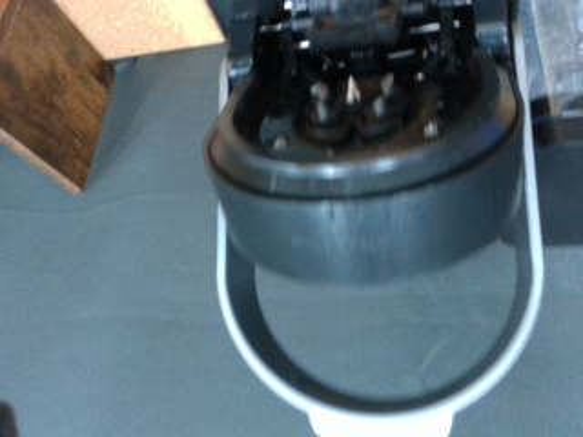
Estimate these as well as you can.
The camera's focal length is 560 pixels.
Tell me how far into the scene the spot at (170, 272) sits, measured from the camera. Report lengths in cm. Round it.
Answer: Along the camera's viewing axis, the spot at (170, 272) is 51 cm out.
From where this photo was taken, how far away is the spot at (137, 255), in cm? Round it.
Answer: The spot at (137, 255) appears at a camera distance of 53 cm.
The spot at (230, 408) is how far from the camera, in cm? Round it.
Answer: The camera sees the spot at (230, 408) at a depth of 44 cm.
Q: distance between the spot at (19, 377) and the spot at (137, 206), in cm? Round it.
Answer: The 3D distance between the spot at (19, 377) and the spot at (137, 206) comes to 19 cm.
